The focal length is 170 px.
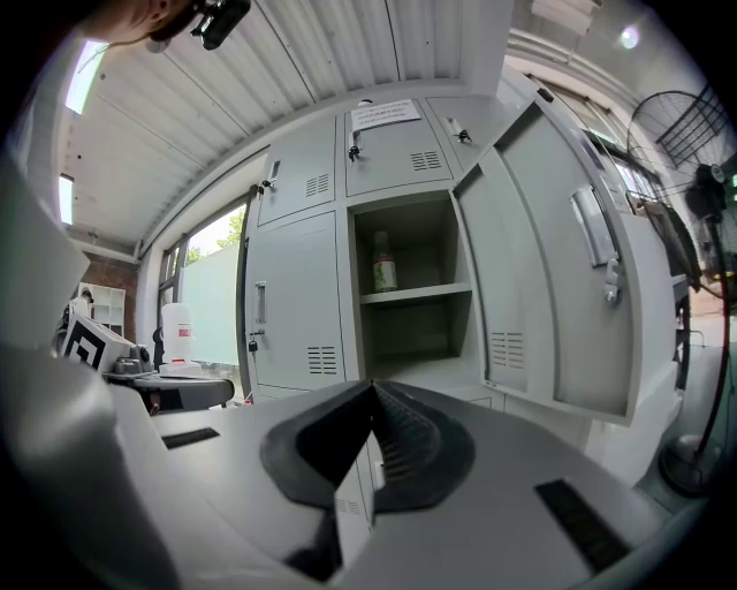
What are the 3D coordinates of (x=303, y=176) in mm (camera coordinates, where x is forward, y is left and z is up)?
(437, 201, 348)

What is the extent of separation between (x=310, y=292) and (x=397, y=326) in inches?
17.94

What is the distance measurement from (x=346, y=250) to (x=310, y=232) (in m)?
0.11

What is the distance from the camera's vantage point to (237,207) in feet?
5.25

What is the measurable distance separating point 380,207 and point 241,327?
150.7 centimetres

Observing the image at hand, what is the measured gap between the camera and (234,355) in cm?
132.9

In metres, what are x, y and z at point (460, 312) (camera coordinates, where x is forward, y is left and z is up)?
(0.481, -0.262, -0.054)

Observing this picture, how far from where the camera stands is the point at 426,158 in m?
0.36

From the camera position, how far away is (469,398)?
0.28 meters

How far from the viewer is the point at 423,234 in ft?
1.95

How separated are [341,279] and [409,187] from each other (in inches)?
10.42

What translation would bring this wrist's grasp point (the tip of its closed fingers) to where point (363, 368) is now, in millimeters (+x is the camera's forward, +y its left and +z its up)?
(246, 10, -103)

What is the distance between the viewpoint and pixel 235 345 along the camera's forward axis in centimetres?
133.3

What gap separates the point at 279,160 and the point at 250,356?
25.25 inches

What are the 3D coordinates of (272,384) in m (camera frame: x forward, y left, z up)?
(0.376, 0.250, -0.226)

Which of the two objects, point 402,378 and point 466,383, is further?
point 402,378

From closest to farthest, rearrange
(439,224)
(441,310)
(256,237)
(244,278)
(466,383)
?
(466,383)
(256,237)
(439,224)
(441,310)
(244,278)

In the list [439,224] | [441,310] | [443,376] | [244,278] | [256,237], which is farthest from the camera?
[244,278]

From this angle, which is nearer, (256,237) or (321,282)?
(321,282)

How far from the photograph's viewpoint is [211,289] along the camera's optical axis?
1.53 meters

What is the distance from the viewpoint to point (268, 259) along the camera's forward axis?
16.60 inches

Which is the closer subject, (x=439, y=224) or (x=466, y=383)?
(x=466, y=383)

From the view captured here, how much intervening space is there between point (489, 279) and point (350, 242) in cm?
29.6

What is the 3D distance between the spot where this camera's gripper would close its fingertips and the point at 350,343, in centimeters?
24.8

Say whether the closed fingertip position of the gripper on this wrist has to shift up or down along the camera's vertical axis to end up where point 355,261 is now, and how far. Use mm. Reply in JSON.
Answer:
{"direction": "up", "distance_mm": 129}

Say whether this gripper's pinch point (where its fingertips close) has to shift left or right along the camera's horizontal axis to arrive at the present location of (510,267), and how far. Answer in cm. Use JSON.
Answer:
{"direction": "right", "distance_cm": 23.1}

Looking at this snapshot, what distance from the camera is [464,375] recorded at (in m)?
0.35
